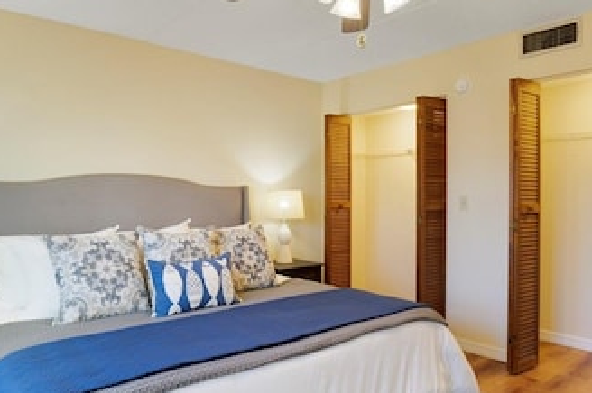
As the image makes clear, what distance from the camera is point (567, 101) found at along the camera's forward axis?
3944mm

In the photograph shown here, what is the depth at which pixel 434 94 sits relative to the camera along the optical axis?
3990 mm

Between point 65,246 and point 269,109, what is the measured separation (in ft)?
7.94

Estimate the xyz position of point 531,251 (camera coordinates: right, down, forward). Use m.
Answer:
(1.77, 0.42, 3.43)

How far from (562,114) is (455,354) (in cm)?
256

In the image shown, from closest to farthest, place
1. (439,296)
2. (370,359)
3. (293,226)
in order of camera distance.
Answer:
(370,359) < (439,296) < (293,226)

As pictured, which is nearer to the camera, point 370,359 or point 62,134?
point 370,359

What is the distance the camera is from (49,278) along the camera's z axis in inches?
97.1

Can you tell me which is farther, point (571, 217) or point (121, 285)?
point (571, 217)

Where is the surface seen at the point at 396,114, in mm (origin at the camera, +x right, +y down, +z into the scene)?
(1120, -903, 5170)

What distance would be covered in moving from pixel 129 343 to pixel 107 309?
59 centimetres

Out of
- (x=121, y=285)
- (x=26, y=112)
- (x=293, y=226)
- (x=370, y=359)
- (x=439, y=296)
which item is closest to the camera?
(x=370, y=359)

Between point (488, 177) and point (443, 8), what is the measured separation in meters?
1.33

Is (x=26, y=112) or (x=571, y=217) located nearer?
(x=26, y=112)

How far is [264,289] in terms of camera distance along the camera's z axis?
3118 millimetres

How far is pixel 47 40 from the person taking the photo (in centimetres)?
324

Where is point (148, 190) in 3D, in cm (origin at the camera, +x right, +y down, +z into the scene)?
(-111, -4, 357)

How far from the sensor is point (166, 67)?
3.78m

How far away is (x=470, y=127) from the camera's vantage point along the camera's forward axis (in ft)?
12.3

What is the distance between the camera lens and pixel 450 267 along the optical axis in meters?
3.86

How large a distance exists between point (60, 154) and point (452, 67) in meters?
3.08

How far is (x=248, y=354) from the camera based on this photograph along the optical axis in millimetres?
1821

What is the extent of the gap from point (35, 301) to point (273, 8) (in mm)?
2225
